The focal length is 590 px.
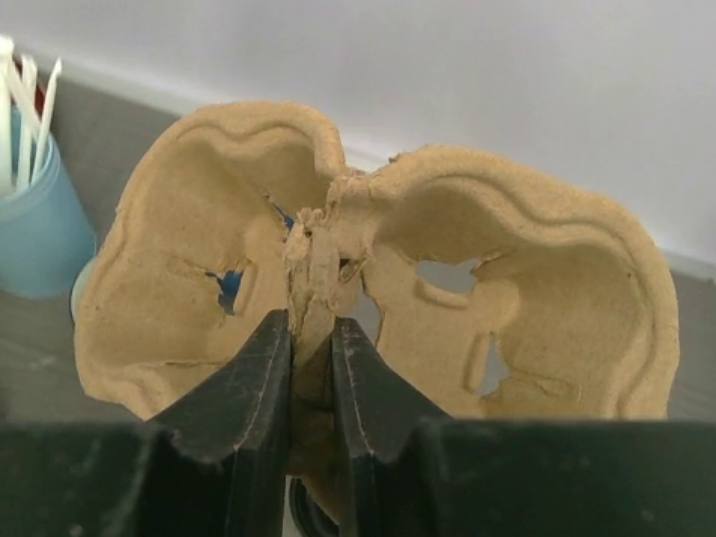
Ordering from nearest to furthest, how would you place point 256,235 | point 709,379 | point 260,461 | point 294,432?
point 260,461, point 294,432, point 256,235, point 709,379

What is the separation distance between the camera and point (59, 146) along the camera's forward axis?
64.6 cm

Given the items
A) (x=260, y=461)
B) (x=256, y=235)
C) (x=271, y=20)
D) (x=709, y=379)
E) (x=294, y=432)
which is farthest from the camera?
(x=709, y=379)

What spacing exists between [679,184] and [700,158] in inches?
1.57

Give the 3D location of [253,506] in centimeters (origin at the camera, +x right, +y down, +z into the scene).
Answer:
(-1.1, 2.6, 6.4)

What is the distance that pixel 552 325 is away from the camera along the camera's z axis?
0.562 feet

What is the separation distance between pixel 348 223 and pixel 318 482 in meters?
0.057

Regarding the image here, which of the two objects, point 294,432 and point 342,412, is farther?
point 294,432

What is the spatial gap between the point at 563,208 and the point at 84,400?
49.5 cm

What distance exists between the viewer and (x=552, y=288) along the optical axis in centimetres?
16.9

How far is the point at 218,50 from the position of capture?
2.122 feet

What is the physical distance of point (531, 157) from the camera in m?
0.658

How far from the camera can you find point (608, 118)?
0.591 meters

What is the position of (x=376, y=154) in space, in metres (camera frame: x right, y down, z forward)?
(0.022, -0.138, 0.711)

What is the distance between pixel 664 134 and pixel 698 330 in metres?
0.226

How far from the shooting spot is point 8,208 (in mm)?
440

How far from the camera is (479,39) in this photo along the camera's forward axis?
1.824 feet

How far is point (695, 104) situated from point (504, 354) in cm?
49.2

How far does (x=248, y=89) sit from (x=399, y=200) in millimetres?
596

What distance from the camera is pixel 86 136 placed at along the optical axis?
65.8 cm

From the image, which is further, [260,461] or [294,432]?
[294,432]

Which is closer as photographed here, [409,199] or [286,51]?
[409,199]

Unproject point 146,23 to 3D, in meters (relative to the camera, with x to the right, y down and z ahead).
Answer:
(-0.238, -0.276, 0.641)
